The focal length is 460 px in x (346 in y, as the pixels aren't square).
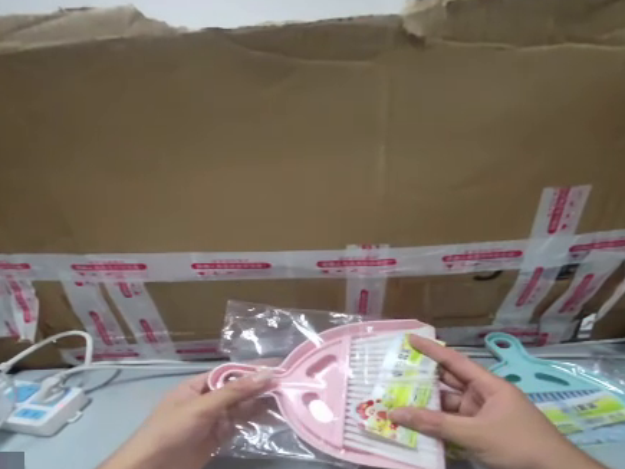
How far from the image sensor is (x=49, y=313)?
1.751 feet

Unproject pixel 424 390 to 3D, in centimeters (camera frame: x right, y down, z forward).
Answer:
(9.3, 17.3, 35.8)

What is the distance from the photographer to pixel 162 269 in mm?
489

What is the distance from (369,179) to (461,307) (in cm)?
24.4

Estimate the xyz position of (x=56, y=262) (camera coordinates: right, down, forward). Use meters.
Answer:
(-0.281, 0.043, 0.495)

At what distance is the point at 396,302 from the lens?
0.525 meters

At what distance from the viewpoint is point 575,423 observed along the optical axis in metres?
0.421

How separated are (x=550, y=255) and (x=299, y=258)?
267mm

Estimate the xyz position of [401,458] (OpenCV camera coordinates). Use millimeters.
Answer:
(69, 226, 315)

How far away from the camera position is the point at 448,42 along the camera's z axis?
39.9cm

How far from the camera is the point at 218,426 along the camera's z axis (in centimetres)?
36.1

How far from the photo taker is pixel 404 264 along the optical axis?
490 mm

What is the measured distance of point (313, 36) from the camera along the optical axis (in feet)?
1.280

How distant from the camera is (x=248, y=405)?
39.8 centimetres
